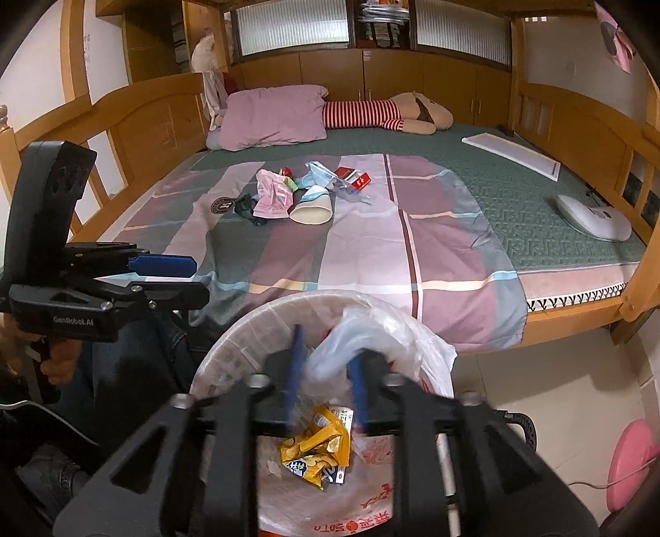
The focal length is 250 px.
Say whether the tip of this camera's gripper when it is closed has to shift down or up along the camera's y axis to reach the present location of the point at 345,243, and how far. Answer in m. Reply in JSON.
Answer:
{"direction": "up", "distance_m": 0.082}

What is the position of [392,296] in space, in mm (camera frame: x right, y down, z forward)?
(98, 43, 370)

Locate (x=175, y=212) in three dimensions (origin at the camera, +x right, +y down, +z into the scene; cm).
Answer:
(-44.5, -16.4, 64.0)

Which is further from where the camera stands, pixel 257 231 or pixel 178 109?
pixel 178 109

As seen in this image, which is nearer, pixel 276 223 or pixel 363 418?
pixel 363 418

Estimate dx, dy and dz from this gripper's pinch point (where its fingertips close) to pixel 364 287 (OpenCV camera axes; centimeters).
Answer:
(5.5, -0.7, 25.7)

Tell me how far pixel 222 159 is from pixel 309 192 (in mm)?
670

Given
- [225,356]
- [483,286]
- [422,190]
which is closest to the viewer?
[225,356]

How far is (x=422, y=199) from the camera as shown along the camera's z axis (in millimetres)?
567

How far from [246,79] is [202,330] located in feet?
5.35

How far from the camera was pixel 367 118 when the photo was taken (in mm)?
1113

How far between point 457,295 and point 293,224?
1.140 feet

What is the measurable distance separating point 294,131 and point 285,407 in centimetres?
113.0

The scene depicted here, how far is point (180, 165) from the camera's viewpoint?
0.96 metres

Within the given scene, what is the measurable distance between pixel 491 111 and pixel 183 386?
2062 mm

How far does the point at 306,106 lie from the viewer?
1.04m

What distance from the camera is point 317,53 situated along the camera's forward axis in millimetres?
1148

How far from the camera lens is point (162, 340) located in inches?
10.44

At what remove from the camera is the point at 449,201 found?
55.0cm

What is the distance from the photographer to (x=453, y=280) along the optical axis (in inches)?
14.76

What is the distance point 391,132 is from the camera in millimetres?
1074

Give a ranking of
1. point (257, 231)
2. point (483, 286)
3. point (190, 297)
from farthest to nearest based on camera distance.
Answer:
point (257, 231), point (483, 286), point (190, 297)

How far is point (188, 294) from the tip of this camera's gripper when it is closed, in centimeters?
9.2

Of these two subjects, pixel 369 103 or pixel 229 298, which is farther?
pixel 369 103

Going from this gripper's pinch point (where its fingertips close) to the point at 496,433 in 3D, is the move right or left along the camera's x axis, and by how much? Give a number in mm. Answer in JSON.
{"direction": "right", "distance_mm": 46}

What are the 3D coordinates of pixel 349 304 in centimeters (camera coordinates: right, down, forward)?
(2.8, 4.5, 31.2)

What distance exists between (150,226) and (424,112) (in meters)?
1.29
